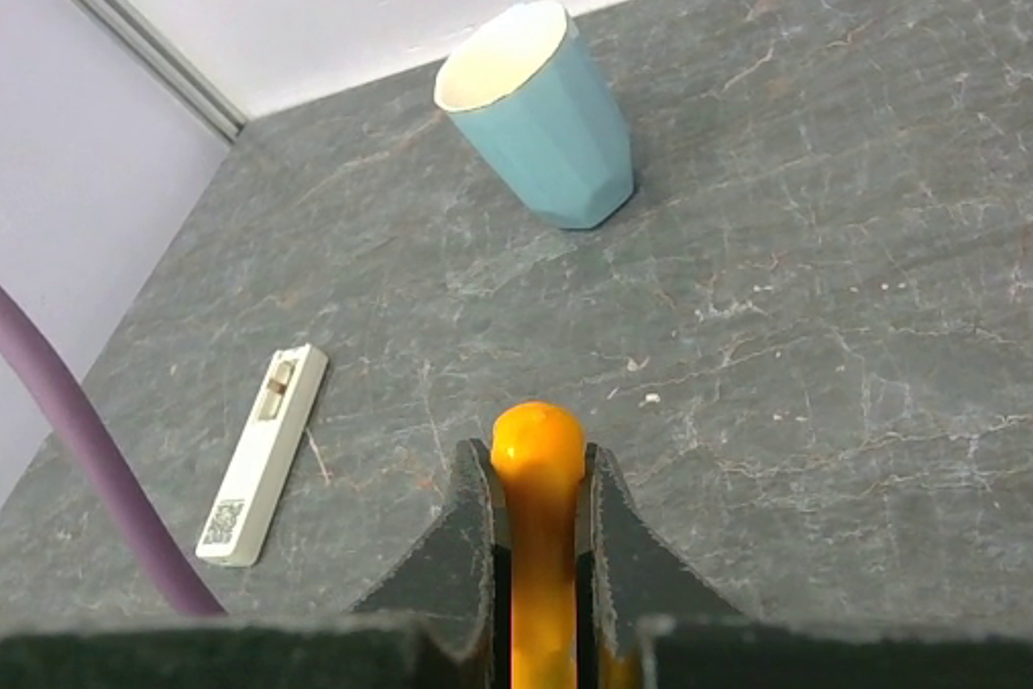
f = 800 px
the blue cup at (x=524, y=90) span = 12.4 cm.
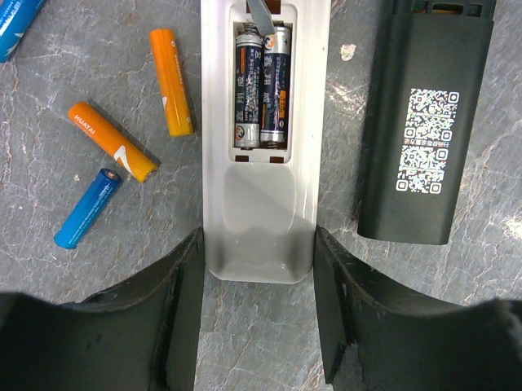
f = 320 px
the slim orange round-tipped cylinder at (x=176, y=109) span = 4.3 cm.
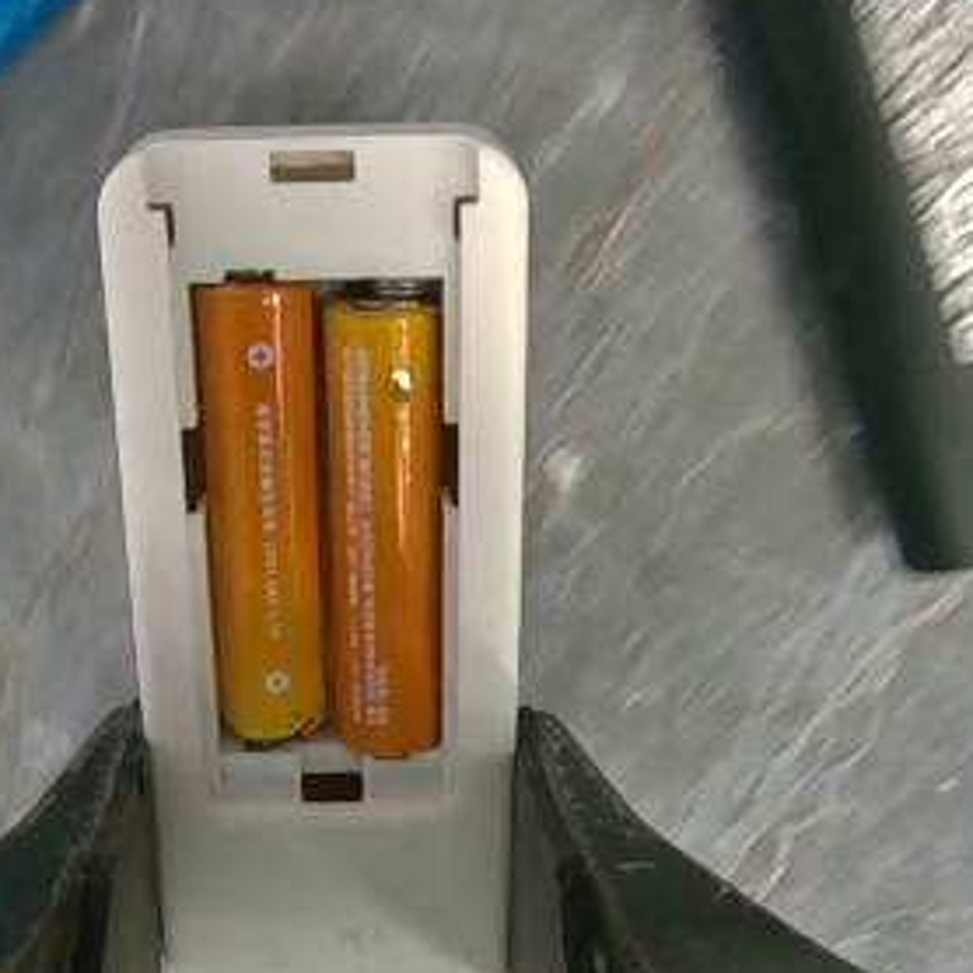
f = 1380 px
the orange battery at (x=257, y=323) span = 4.3 cm.
